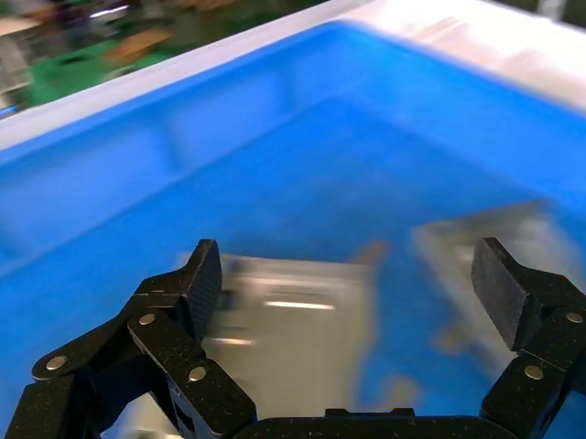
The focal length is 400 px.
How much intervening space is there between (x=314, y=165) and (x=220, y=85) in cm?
9.9

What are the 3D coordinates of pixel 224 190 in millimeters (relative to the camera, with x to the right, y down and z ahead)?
(-54, -23, 324)

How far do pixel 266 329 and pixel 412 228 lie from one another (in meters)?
0.125

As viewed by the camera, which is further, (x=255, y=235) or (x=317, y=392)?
(x=255, y=235)

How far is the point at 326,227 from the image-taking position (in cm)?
28.6

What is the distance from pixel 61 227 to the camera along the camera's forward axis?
0.923 feet

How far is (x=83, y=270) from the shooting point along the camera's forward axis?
10.71 inches

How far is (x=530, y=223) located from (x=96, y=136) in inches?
11.95

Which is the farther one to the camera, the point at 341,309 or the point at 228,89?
the point at 228,89

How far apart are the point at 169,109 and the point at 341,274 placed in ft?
0.571

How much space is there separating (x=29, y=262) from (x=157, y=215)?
87mm

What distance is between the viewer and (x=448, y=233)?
0.272m

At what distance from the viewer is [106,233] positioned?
29.4 cm

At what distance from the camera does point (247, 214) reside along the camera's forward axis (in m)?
0.302

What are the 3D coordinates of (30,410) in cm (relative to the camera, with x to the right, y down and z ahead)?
(-5.3, 3.8, 8.2)

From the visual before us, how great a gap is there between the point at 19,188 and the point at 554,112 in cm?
35.2

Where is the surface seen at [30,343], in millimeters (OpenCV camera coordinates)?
(-151, 72, 236)

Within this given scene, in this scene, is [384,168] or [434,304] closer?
[434,304]

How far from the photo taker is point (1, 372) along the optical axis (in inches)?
8.87

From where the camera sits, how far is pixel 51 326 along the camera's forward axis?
0.799ft

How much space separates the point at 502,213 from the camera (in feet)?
0.922
